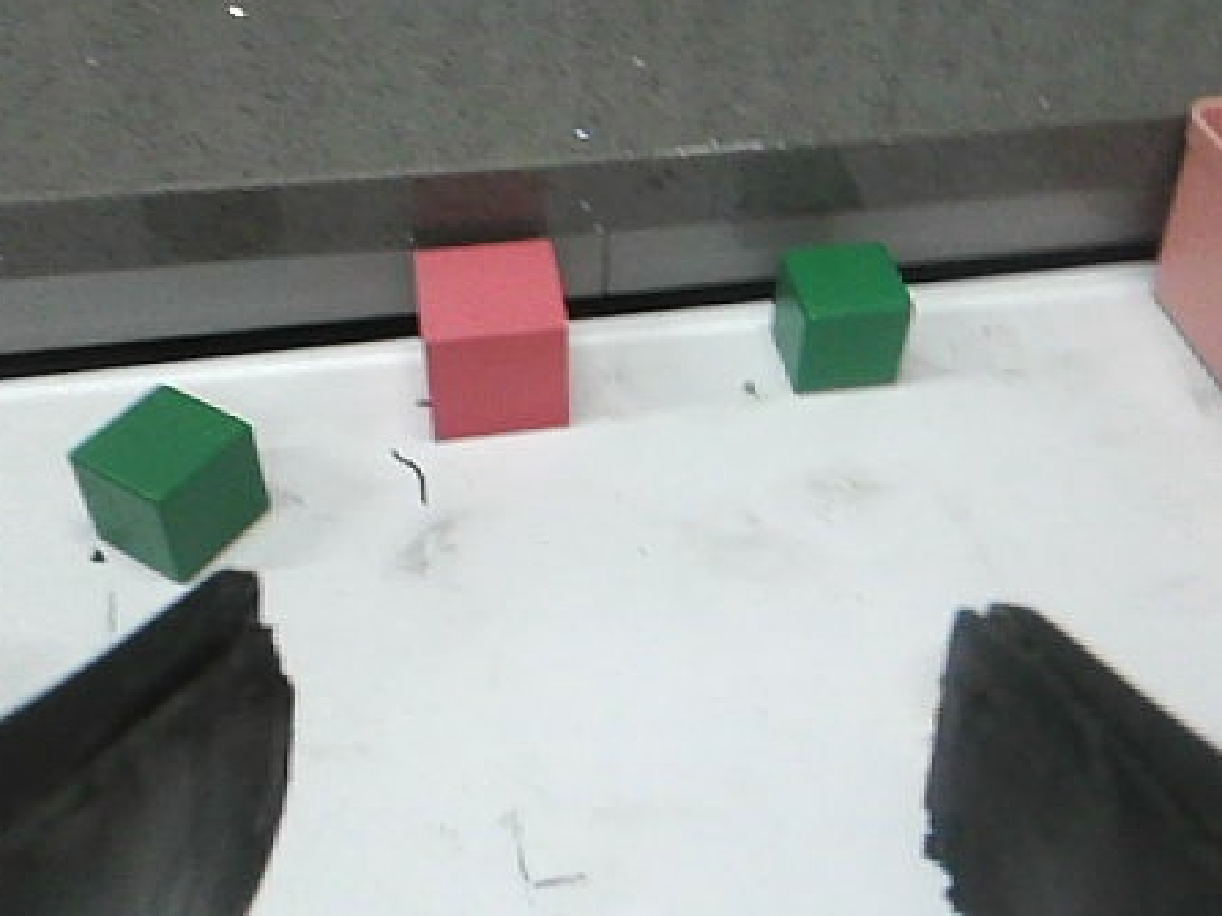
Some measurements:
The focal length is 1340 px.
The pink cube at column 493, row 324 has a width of 5.6 cm.
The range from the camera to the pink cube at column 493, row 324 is 53.9 cm.
